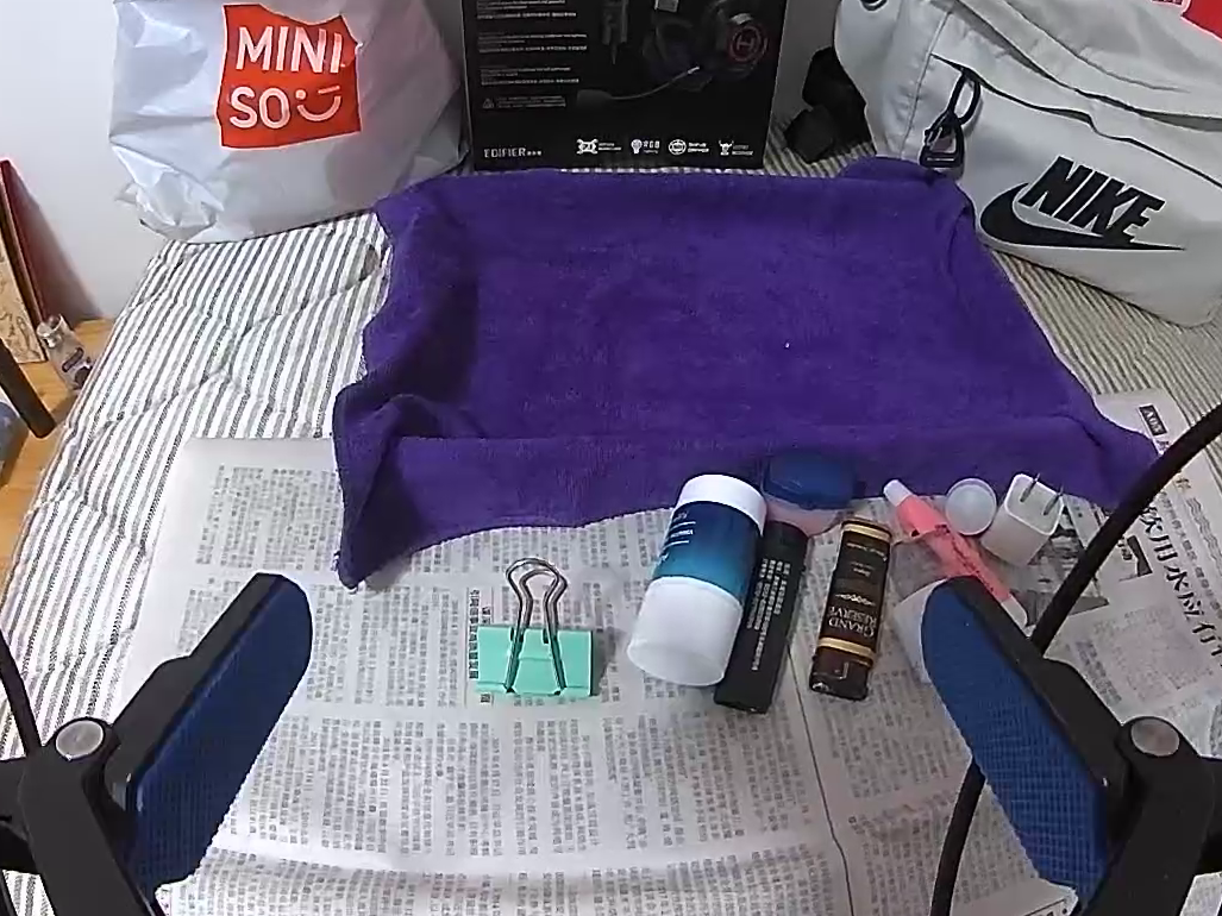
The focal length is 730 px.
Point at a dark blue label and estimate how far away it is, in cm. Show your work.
Location: (710, 568)
Edge pixels: (667, 534), (755, 559)
Size in pixels = √((755 - 667)² + (559 - 534)²) = 91 px
Physical size ≈ 3.4 cm
Distance from the camera = focal length × physical size / size in pixels = 730 × 3.4 / 91 = 27.3 cm
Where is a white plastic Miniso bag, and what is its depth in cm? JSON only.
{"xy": [261, 44], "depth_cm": 34.0}
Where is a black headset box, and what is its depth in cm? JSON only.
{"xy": [631, 4], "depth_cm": 41.4}
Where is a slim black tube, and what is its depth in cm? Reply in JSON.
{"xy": [764, 615], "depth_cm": 25.9}
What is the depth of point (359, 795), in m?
0.212
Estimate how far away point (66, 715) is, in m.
0.213
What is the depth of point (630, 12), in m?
0.419
